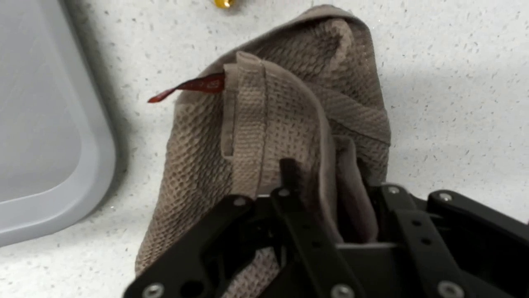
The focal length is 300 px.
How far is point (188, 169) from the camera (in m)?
0.16
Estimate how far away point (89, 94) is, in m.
0.15
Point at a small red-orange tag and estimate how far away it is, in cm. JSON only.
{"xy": [208, 84], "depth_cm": 14.6}
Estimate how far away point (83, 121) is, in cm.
16.1
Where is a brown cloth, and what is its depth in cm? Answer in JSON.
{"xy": [298, 110], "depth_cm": 15.2}
